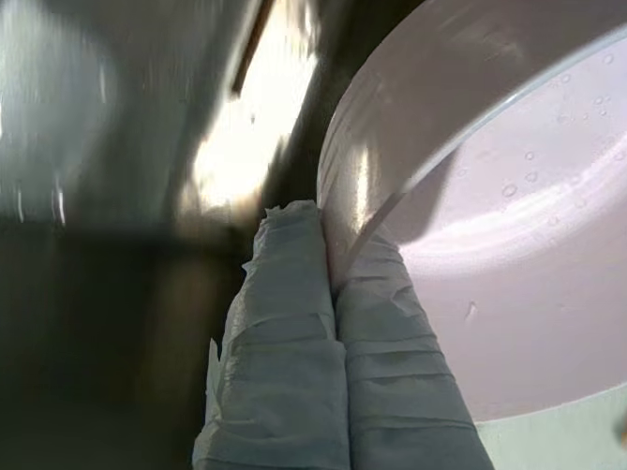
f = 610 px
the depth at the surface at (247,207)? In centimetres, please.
Depth: 40.0 cm.
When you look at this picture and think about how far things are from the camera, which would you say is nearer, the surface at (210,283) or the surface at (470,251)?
It's the surface at (470,251).
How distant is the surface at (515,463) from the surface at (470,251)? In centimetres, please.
roughly 18.1 cm
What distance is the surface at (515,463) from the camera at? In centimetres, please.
32.4 cm.
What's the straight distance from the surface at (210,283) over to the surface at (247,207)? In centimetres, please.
They're about 5.6 cm apart.
